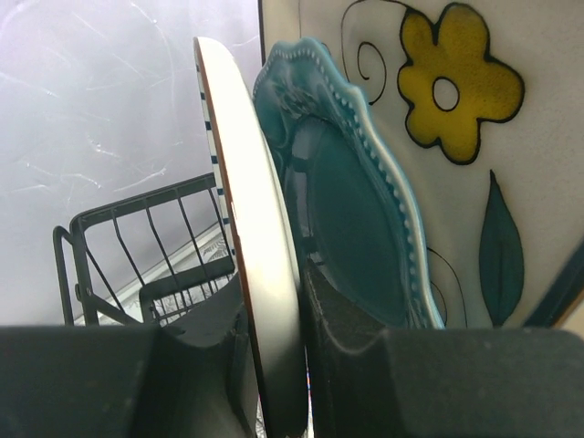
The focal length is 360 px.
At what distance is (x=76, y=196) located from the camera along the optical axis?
0.348 metres

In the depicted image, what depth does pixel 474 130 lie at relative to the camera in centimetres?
10.0

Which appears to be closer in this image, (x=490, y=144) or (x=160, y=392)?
(x=160, y=392)

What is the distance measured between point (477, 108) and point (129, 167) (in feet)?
1.127

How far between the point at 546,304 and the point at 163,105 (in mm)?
338

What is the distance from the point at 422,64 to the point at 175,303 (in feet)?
1.380

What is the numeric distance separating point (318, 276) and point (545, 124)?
73 millimetres

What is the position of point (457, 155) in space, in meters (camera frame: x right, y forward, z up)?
(0.053, 0.109, 0.020)

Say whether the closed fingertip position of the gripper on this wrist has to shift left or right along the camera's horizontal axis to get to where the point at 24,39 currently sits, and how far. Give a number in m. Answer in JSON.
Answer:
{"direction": "left", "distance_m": 0.168}

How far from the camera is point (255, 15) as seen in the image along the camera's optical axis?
336 millimetres

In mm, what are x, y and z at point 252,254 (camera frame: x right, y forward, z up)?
(-8, 89, -8)

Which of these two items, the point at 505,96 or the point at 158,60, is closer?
the point at 505,96

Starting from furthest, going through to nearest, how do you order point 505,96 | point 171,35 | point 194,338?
point 171,35
point 505,96
point 194,338

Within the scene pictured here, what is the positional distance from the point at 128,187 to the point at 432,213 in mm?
341

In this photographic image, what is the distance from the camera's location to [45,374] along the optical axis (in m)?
0.031

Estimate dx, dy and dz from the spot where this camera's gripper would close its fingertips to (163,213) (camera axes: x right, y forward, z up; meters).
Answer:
(-0.154, 0.308, 0.030)

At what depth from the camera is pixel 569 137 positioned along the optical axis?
7.5 centimetres

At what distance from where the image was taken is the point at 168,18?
11.13 inches

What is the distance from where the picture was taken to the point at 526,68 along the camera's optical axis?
0.080 metres

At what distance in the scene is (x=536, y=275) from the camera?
88 millimetres

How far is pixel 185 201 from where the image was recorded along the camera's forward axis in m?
0.473

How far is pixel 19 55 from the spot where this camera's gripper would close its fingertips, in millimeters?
233

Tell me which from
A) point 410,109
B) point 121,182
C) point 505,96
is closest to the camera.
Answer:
point 505,96

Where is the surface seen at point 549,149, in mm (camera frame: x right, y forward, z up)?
(60, 80, 17)

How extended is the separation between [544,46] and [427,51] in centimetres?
3.4

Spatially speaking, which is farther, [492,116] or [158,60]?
[158,60]

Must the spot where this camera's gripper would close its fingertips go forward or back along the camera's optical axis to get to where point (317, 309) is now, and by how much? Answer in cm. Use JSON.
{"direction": "back", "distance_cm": 6.0}
